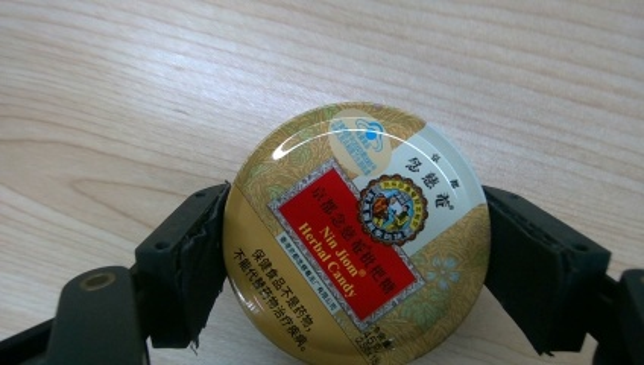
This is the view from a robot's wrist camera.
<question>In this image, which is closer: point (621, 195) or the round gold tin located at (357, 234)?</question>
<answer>The round gold tin located at (357, 234) is closer to the camera.</answer>
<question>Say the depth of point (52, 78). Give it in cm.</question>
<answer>The depth is 11.3 centimeters.</answer>
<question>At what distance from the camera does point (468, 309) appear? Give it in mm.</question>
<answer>Close to 73 millimeters.</answer>
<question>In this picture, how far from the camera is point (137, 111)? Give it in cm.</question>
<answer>11.3 centimeters from the camera.</answer>
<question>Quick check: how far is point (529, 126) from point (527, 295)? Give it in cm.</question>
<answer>Looks like 6.7 centimeters.</answer>
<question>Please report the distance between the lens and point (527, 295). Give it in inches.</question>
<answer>I'd estimate 2.7 inches.</answer>
